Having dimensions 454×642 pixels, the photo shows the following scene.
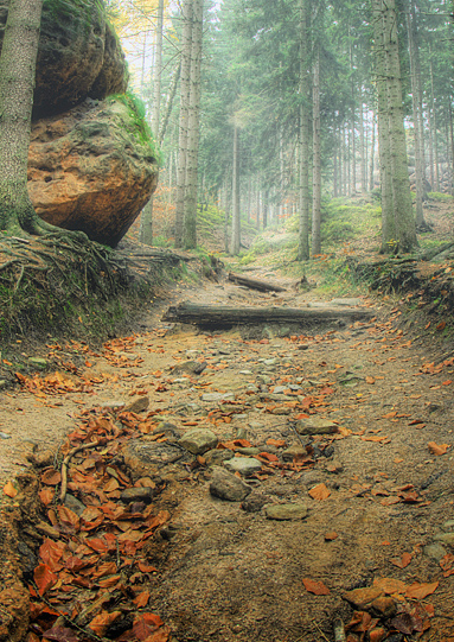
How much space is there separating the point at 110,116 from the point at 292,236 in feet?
60.3

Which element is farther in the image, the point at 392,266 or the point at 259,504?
the point at 392,266

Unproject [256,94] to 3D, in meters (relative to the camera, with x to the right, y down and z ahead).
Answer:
(1.38, -10.52, 18.88)

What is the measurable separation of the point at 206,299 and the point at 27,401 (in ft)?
18.5

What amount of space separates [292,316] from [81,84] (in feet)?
17.2

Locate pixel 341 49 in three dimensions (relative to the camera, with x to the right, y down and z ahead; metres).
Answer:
(5.31, -12.53, 18.57)

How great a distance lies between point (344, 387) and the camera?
3.83 meters

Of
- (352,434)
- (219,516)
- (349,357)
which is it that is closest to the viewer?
(219,516)

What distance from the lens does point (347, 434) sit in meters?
2.94

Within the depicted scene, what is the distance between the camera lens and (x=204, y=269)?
11.2 metres

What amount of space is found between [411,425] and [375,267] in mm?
5773

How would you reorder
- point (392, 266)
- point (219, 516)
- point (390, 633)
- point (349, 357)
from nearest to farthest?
1. point (390, 633)
2. point (219, 516)
3. point (349, 357)
4. point (392, 266)

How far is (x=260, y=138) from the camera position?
784 inches

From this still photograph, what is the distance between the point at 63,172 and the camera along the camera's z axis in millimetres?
6434

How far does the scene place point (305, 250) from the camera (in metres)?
15.8

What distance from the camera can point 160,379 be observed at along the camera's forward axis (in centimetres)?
429

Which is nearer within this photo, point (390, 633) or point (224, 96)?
point (390, 633)

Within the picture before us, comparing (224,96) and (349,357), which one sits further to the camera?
(224,96)

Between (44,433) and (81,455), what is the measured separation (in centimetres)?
27

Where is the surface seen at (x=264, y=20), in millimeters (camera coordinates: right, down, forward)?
(1392, -10975, 14616)

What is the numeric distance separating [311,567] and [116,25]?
1167 cm

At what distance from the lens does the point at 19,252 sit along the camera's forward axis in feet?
14.4

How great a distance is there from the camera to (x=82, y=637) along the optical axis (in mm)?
1549
